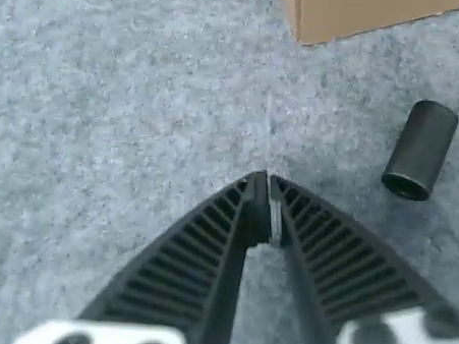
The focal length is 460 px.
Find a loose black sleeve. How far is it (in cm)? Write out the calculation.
Pixel: (420, 150)
Endpoints: (401, 196), (441, 103)
Size in the image = √((441 − 401)² + (196 − 103)²) = 101 px
True size ≈ 3.8 cm
Depth = focal length × true size / size in the image = 460 × 3.8 / 101 = 17.3 cm
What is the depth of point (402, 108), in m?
0.190
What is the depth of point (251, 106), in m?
0.189
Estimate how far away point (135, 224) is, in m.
0.166
